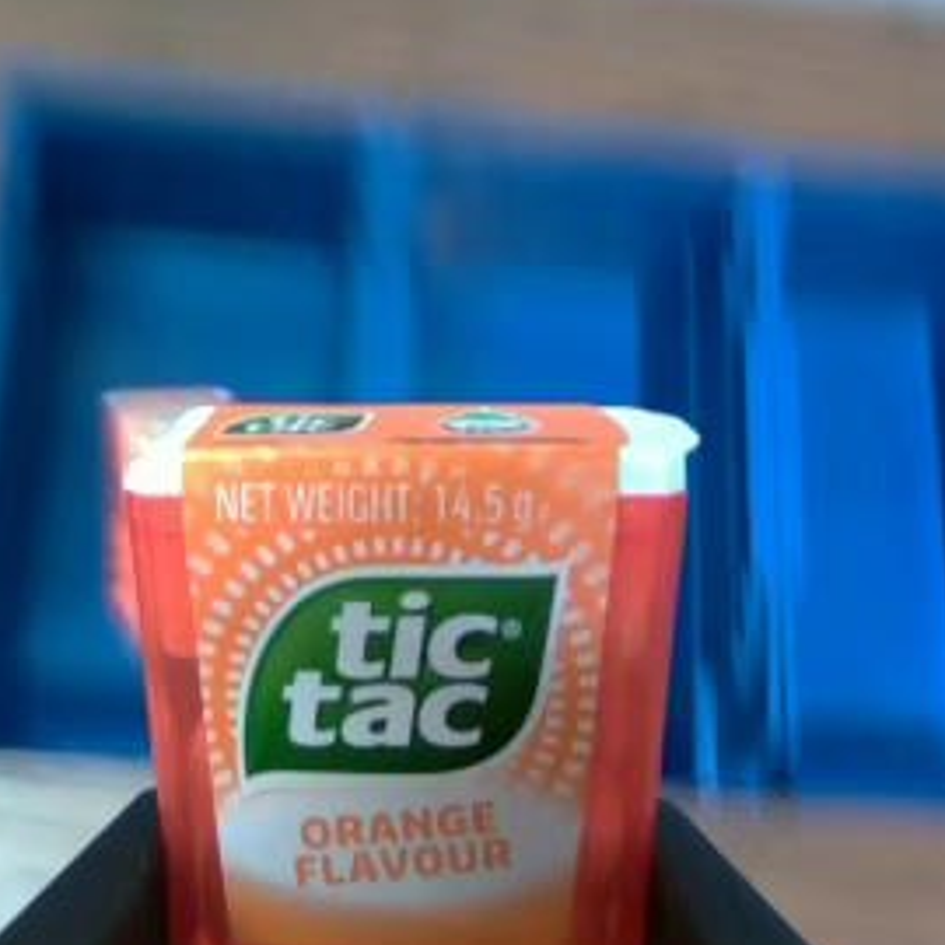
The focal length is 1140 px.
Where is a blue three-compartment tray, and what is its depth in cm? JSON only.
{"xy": [281, 250], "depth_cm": 34.4}
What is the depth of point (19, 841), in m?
0.315
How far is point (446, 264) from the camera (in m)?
0.351
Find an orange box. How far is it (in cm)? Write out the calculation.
Pixel: (404, 554)
Opposite edges: (155, 742), (659, 742)
Size in pixels = 659 - 155 = 504 px
Actual size ~ 3.4 cm
Distance from the camera = focal length * actual size / size in pixels = 1140 * 3.4 / 504 = 7.7 cm
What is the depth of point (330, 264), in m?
0.350
